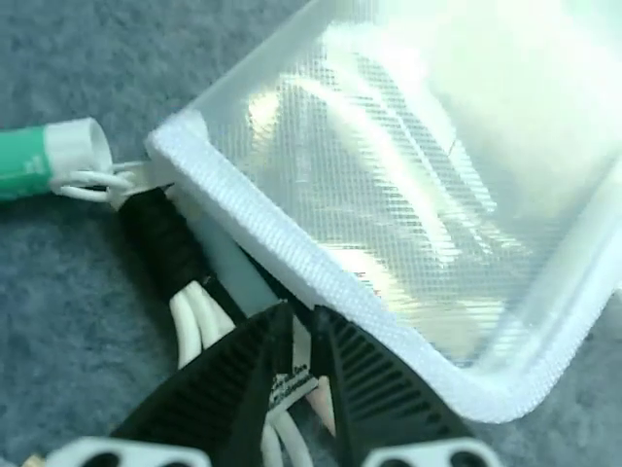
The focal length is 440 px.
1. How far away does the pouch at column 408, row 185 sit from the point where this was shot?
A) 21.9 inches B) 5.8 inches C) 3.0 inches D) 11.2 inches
B
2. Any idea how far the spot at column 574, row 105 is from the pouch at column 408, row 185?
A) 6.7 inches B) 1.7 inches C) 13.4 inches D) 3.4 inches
D
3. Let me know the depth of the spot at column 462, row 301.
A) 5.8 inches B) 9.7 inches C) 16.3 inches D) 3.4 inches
A
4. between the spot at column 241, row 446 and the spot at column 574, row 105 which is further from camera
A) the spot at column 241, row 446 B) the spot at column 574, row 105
B
